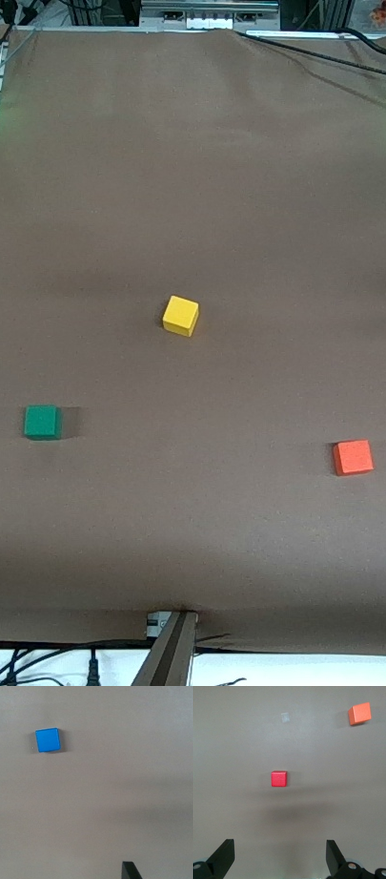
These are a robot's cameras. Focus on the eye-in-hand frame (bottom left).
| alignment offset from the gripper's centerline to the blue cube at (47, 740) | Left by 1.8 in, up by 4.7 in |
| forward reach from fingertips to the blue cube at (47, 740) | 14.1 in |
